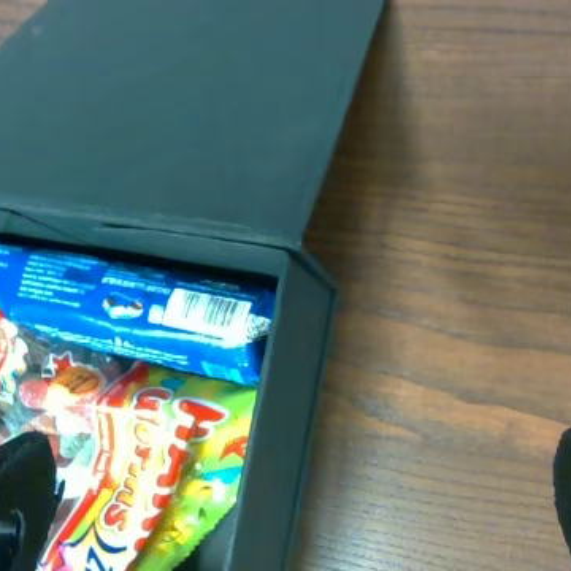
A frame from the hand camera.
Relative to the gripper, the blue packet seen at 168,318 is on the left.
The range from the camera to the blue packet seen at 168,318 is 21.4 centimeters.
